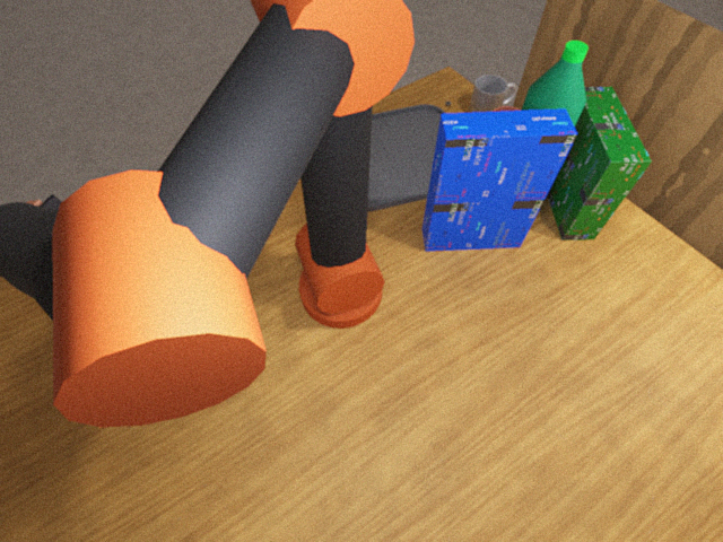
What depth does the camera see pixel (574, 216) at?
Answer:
76.3 cm
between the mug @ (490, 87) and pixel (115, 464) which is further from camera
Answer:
The mug @ (490, 87)
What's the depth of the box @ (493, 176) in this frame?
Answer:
64.8 cm
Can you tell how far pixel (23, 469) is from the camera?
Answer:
61.6 cm
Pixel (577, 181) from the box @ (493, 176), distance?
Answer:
20.3 cm
